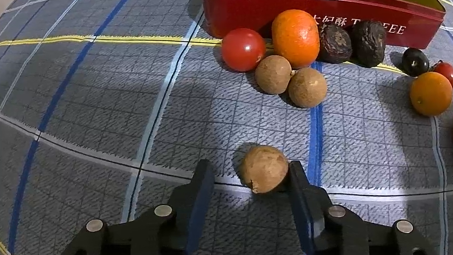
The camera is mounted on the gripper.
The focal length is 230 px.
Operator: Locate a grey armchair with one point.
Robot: Not in frame
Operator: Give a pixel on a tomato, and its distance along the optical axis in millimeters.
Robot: x=243, y=48, 149mm
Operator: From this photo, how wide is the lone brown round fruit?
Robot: 24mm
